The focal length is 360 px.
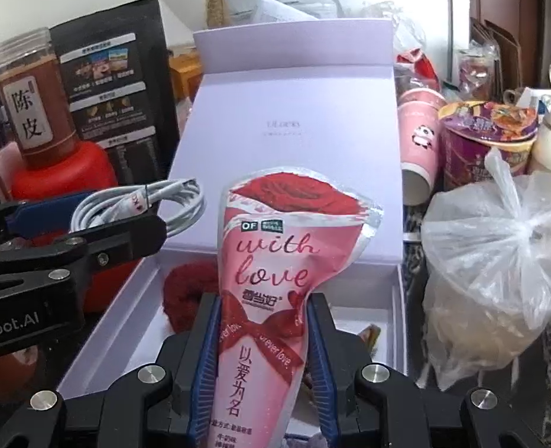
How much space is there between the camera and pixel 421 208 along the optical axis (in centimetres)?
42.3

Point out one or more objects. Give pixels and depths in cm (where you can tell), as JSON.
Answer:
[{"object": "cable", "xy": [147, 202]}, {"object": "tied plastic bag", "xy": [508, 252], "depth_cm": 21.1}, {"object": "noodle cup", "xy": [484, 145]}]

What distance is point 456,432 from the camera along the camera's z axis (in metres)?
0.065

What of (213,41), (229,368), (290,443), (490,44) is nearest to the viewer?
(229,368)

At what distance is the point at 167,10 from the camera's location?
21.44 inches

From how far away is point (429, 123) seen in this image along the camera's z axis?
0.433 metres

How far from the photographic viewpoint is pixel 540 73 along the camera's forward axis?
2.680 metres

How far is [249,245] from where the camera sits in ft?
0.430

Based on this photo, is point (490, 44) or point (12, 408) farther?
point (490, 44)

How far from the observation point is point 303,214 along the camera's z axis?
0.142 m

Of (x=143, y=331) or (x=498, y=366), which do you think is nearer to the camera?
(x=498, y=366)

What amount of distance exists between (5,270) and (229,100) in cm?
32.3

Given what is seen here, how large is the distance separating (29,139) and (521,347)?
41.2 cm

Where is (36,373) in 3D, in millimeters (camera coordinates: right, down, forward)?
(-216, 140, 261)

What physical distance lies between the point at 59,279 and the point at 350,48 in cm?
36.3

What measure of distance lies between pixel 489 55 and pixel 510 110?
0.889 ft

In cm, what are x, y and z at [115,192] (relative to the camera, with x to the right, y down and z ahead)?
(-9.2, -1.8, 19.6)

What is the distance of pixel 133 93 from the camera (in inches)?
13.29
